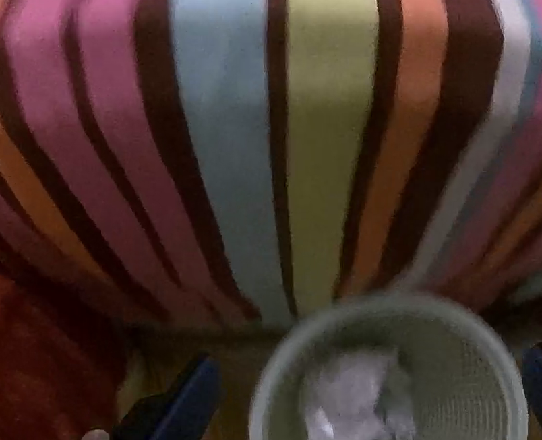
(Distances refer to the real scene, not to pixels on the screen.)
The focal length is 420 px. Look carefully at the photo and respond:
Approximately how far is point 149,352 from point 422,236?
1.452 feet

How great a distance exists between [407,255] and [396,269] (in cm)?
1.9

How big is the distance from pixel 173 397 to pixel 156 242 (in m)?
0.144

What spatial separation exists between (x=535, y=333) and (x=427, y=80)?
1.650ft

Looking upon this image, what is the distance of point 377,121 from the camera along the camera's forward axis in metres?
0.154

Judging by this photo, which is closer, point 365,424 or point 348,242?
point 348,242

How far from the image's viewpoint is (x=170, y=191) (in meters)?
0.186

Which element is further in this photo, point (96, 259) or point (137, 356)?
point (137, 356)

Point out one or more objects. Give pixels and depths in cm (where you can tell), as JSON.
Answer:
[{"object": "pale mesh wastebasket", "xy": [516, 417]}, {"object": "striped bedspread", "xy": [329, 46], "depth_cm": 13.1}]

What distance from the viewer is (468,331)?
33.2cm

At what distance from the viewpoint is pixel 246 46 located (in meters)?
0.131

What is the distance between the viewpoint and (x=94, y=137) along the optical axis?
0.506 ft

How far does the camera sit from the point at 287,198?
0.194m

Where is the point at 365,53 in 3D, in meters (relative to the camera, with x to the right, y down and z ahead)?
(0.030, -0.058, 0.132)

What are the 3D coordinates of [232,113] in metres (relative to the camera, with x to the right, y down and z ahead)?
(-0.015, -0.039, 0.149)

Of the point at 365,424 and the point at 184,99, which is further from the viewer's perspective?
the point at 365,424

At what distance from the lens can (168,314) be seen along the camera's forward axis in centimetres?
33.9

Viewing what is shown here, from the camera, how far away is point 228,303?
0.316m
